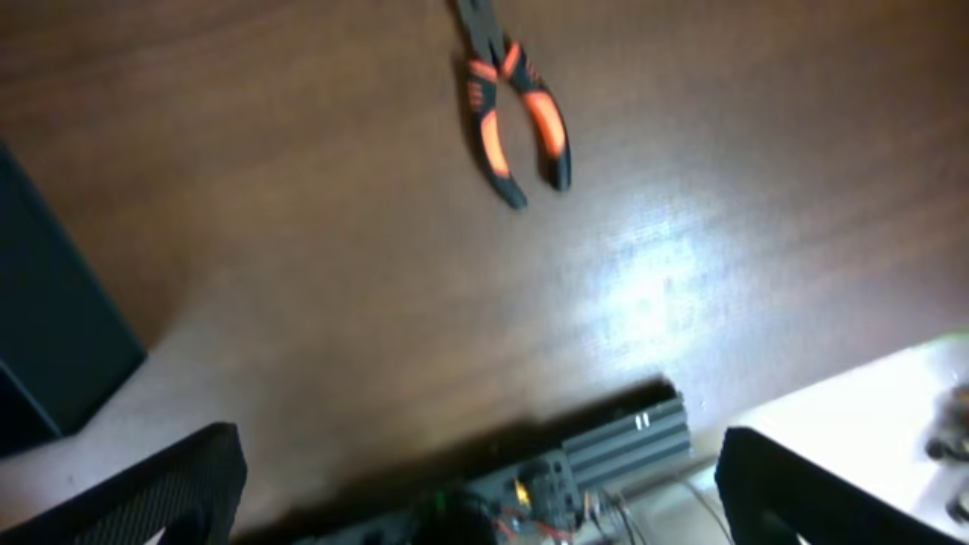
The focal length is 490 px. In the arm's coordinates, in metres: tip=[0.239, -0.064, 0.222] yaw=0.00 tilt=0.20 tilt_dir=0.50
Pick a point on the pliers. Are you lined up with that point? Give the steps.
Pliers: at (500, 59)
Where the gripper would land: (418, 207)
Gap right in the picture ≈ 0.048 m
Gap up in the picture ≈ 0.086 m
Picture right, in the arm's axes = (cos(yaw), sin(yaw)) = (cos(0.00), sin(0.00)) = (1.000, 0.000)
Picture up, in the arm's axes = (-sin(yaw), cos(yaw)) = (0.000, 1.000)
Move = gap right × picture right + gap up × picture up = 0.048 × (1.000, 0.000) + 0.086 × (0.000, 1.000) = (0.048, 0.086) m
New position = tip + move = (0.239, -0.064) + (0.048, 0.086) = (0.287, 0.022) m
Length of the move = √(0.048² + 0.086²) = 0.098 m
Lined up (within 0.02 m)? 0.098 ≥ 0.02, so no
